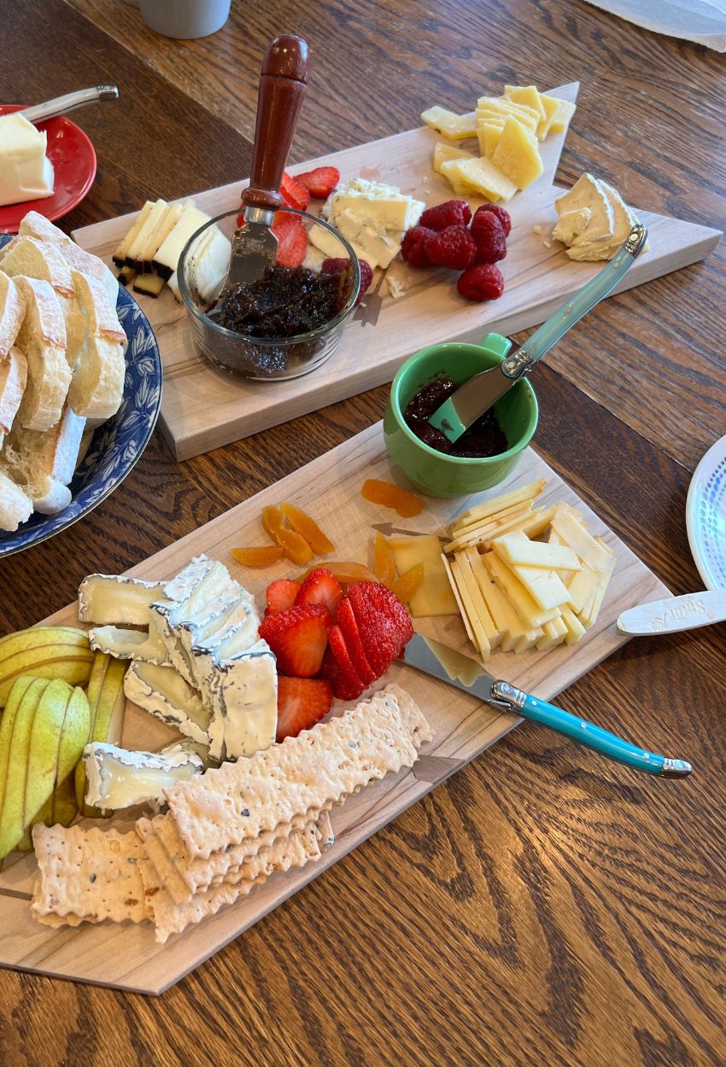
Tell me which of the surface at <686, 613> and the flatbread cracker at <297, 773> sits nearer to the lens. The flatbread cracker at <297, 773>
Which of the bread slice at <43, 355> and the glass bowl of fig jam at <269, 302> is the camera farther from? The glass bowl of fig jam
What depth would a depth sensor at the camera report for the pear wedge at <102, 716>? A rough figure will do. Roughly 52 centimeters
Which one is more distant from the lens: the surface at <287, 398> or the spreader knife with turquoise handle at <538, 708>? The surface at <287, 398>
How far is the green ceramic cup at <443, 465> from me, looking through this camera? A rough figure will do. Roughly 57 centimeters
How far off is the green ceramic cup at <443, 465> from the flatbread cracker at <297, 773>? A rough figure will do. Roughly 18 centimeters
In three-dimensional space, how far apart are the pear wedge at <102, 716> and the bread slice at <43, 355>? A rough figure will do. Roughly 18 centimeters
